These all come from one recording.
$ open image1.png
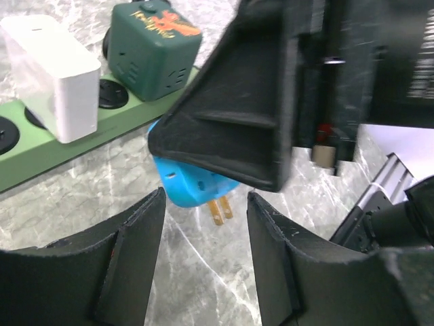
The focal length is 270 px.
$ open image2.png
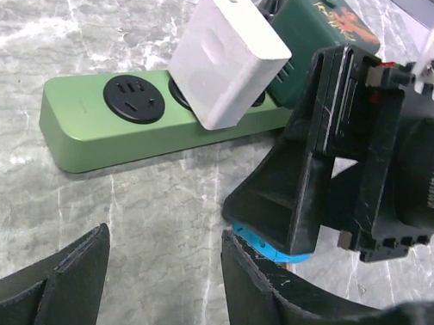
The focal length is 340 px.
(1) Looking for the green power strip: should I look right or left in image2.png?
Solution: left
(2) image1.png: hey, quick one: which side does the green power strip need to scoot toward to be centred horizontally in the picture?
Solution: right
